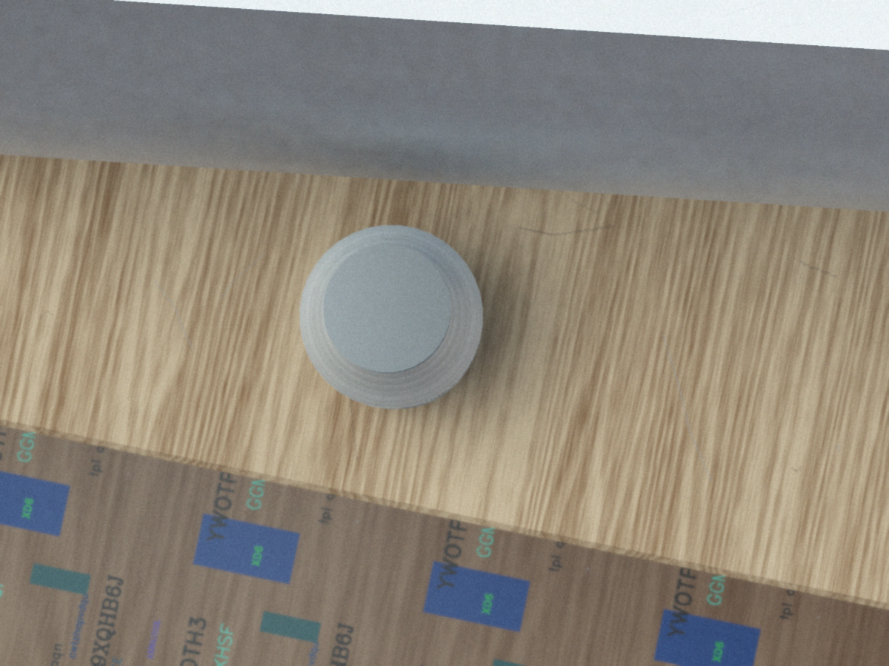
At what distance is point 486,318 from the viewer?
0.632 m

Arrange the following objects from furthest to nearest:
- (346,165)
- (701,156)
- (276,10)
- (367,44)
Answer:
(346,165) > (701,156) > (367,44) > (276,10)

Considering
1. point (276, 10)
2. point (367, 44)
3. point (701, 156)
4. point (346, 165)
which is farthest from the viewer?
point (346, 165)

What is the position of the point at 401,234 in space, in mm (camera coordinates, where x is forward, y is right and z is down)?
(536, -11, -25)

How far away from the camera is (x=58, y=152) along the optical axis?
0.619m

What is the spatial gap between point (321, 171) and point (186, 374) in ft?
0.238

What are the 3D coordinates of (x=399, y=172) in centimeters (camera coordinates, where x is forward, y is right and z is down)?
(61.3, -1.3, -4.6)

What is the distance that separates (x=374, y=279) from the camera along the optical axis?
0.503 m

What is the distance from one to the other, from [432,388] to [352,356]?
1.57 inches

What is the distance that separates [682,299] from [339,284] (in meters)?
0.161

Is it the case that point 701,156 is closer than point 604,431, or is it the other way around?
point 701,156

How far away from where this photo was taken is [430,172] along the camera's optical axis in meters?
0.606

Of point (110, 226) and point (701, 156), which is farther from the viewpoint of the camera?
point (110, 226)

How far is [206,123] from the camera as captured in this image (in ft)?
1.746

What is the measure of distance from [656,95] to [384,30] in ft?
0.255

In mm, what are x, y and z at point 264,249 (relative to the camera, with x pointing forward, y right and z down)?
(633, -53, -25)

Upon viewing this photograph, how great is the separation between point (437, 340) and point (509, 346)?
0.430 ft

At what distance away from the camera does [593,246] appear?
0.633m

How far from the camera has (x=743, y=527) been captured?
0.629m

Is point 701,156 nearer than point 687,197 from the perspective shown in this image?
Yes

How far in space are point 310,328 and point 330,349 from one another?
0.011m

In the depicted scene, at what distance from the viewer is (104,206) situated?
0.633 metres

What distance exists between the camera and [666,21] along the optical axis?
1.221 ft
